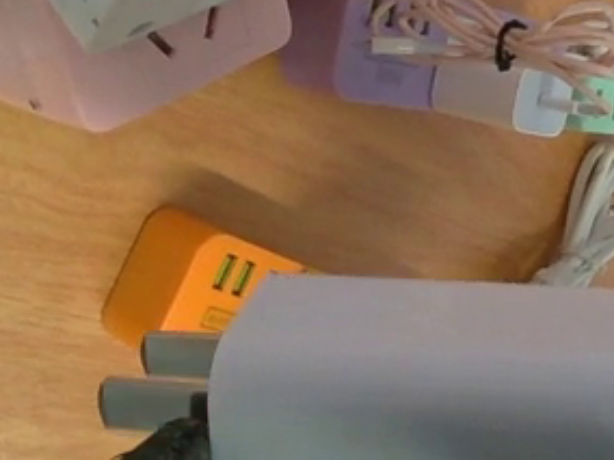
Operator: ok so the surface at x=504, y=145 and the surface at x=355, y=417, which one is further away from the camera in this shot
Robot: The surface at x=504, y=145
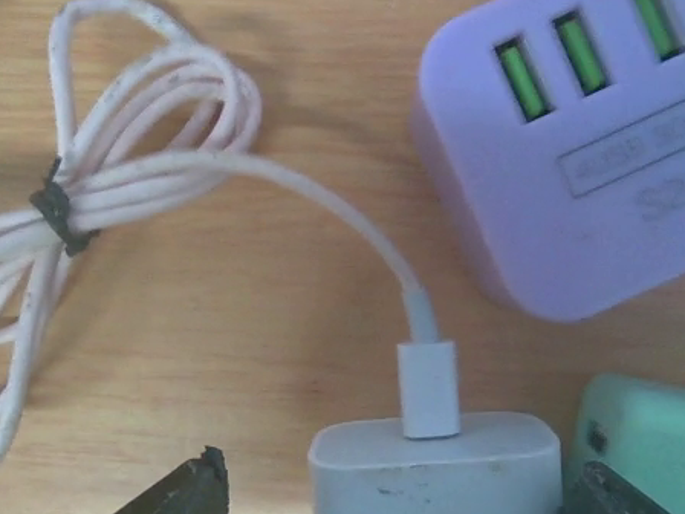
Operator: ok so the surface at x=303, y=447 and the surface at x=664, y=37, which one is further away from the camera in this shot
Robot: The surface at x=303, y=447
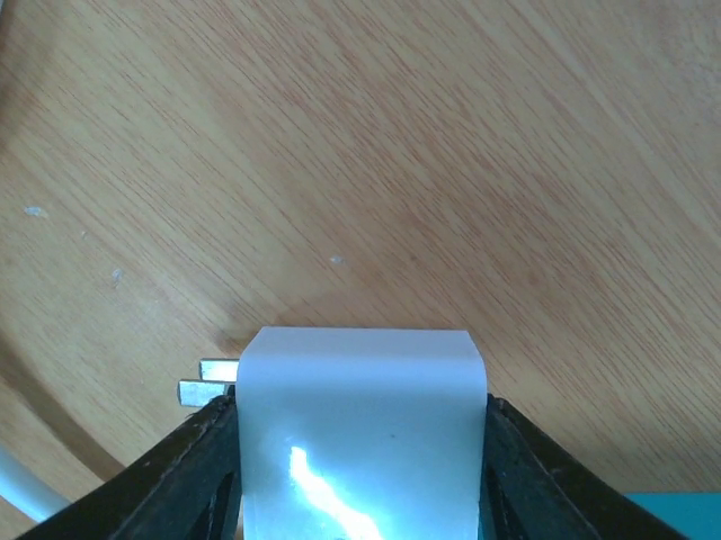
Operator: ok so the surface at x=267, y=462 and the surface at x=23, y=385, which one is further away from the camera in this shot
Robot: The surface at x=23, y=385
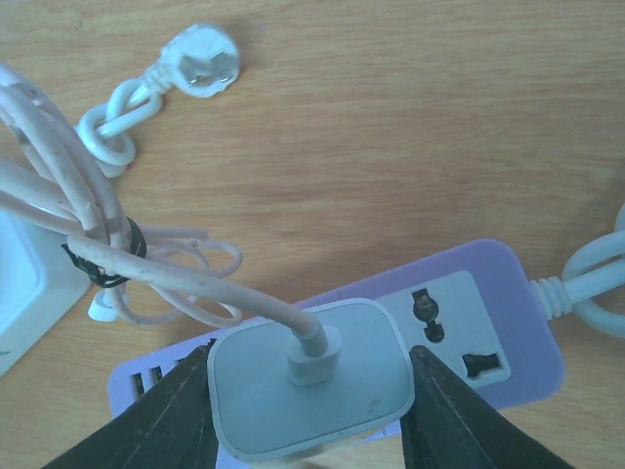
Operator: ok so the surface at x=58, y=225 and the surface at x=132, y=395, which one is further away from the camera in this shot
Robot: The surface at x=132, y=395
